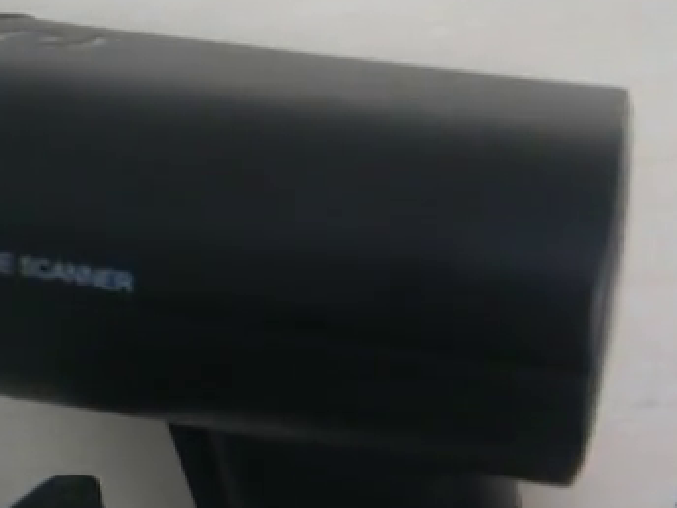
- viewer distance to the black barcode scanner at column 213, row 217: 95 millimetres
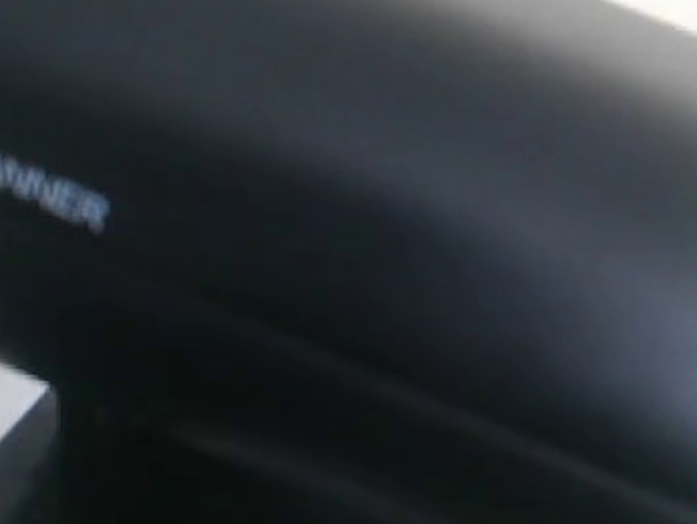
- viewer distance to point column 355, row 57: 60 millimetres
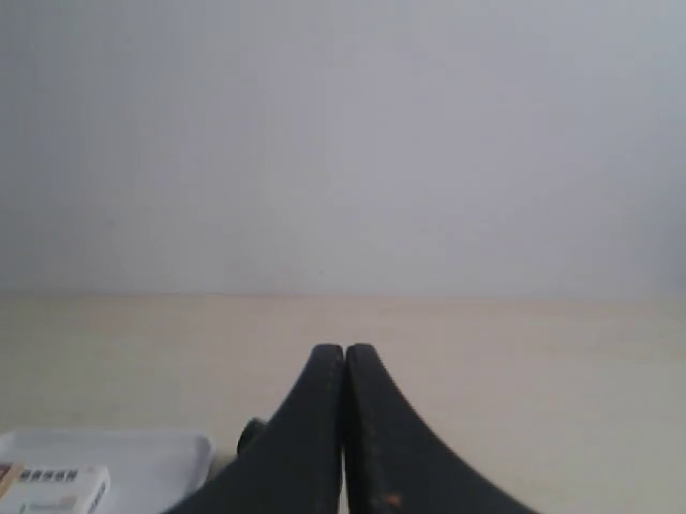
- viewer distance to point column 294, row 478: 68 millimetres
